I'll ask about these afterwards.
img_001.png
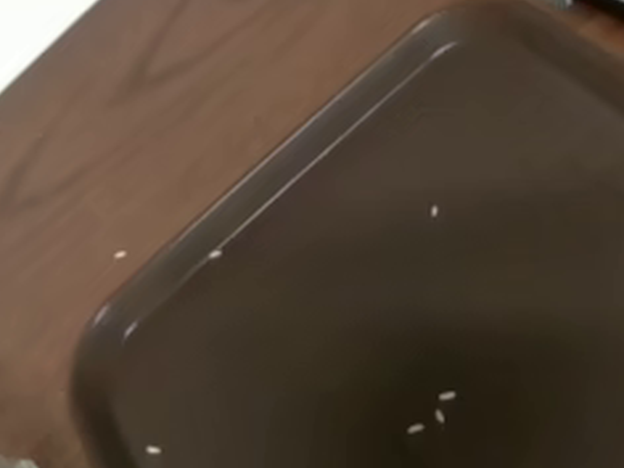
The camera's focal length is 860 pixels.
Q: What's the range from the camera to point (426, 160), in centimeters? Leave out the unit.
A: 41.3
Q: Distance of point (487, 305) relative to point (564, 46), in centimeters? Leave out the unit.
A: 13.1
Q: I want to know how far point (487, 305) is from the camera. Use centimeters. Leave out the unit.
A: 36.4
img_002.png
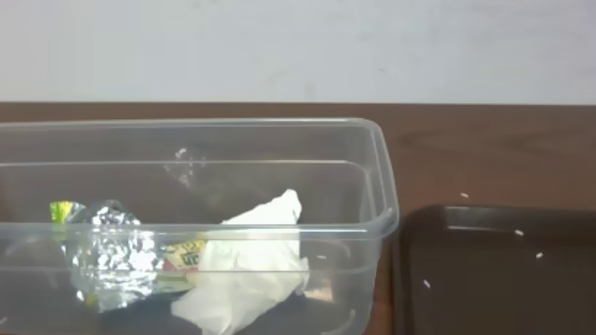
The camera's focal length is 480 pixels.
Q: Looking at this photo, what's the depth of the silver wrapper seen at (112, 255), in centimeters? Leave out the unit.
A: 25.4
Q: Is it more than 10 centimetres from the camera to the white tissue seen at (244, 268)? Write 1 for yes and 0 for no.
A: 1
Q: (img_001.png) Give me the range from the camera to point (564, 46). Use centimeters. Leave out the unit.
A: 39.7
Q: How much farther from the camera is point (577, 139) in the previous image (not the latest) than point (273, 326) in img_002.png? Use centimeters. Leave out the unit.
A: 9.4
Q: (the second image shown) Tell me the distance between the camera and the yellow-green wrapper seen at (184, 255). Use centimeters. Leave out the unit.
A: 25.2
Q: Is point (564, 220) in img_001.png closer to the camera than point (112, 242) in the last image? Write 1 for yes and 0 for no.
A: 0
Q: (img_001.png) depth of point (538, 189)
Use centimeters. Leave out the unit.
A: 37.8
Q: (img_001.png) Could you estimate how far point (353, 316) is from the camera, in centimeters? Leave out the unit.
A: 39.4
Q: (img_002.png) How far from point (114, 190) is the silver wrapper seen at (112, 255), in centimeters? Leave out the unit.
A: 13.9
